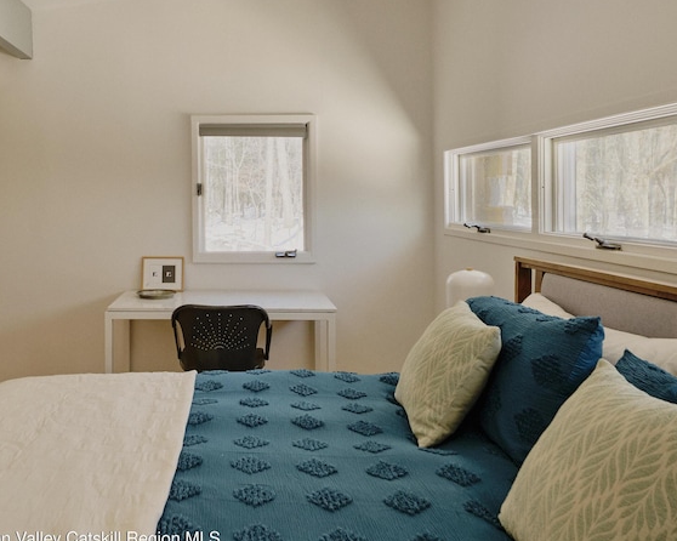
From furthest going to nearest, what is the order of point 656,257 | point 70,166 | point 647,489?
point 70,166 > point 656,257 > point 647,489

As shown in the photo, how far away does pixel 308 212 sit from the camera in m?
4.18

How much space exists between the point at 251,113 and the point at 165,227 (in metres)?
0.88

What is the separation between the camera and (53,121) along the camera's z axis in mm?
4049

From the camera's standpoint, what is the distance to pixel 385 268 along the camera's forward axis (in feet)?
14.0

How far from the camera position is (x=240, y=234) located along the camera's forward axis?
4210mm

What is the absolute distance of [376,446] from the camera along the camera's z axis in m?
1.74

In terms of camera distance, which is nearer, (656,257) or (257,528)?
(257,528)

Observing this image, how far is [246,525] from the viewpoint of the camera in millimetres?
1351

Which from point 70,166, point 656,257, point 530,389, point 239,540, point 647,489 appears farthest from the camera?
point 70,166

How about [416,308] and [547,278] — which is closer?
[547,278]

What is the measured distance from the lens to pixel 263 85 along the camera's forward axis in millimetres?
4081

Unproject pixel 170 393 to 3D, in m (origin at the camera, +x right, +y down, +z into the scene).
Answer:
(-0.53, 0.39, 2.15)

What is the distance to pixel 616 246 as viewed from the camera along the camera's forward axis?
2.31m

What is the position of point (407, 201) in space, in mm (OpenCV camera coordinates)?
(434, -434, 4250)

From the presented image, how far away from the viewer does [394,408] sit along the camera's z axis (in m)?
2.08

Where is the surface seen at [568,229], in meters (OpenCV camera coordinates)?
(0.95, -0.17, 2.78)

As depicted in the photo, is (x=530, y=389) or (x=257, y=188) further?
(x=257, y=188)

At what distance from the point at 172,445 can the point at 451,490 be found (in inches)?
27.7

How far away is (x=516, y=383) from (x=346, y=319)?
8.55 feet

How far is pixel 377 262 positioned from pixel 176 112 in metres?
1.55

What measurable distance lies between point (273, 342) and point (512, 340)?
262 cm

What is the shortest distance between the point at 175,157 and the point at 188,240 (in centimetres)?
52
